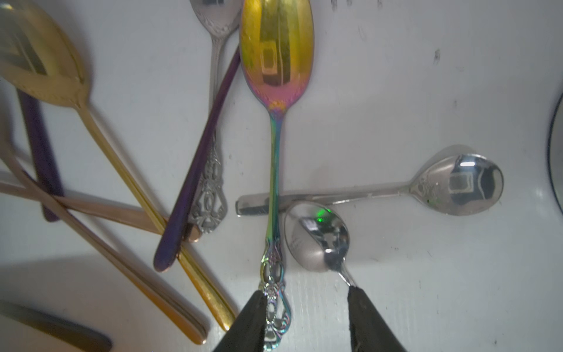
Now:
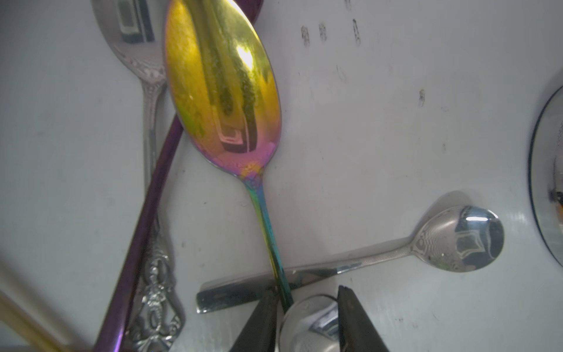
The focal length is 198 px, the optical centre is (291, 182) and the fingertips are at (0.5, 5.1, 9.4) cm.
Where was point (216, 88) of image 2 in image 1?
[266, 29]
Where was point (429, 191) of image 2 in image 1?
[433, 142]
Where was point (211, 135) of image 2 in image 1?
[257, 67]
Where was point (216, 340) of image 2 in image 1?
[247, 236]
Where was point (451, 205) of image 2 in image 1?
[452, 155]
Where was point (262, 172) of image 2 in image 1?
[287, 109]
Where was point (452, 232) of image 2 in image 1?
[448, 174]
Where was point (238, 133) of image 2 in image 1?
[275, 64]
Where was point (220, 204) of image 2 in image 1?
[257, 131]
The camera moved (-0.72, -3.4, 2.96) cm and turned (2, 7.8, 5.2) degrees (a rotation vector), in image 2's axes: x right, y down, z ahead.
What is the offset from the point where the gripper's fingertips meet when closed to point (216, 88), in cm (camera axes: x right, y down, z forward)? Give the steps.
Same point in image 1: (266, 29)
Lens distortion: small, but non-square pixels can throw off triangulation
Estimated depth ~ 7.8 cm
Right of the camera ~ -2.9 cm
Down from the camera ~ -3.5 cm
From the fingertips = (right, down, depth) - fingertips = (-2.9, -3.5, 7.8) - (0.5, 5.1, 9.4) = (-3.4, -8.6, -1.6) cm
Between the fingers? no
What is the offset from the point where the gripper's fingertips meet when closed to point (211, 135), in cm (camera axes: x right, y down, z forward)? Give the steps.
Same point in image 1: (257, 67)
Lens distortion: small, but non-square pixels can throw off triangulation
Estimated depth ~ 8.2 cm
Right of the camera = (x - centre x) * depth / focal length = (211 - 291) * 8.2 / 198 = -3.3 cm
Down from the camera = (y - centre y) * depth / focal length = (135 - 182) * 8.2 / 198 = -1.9 cm
From the fingertips = (right, down, depth) - fingertips = (-3.3, -1.9, 8.2) - (0.5, 5.1, 9.4) = (-3.8, -7.0, -1.2) cm
Between the fingers? no
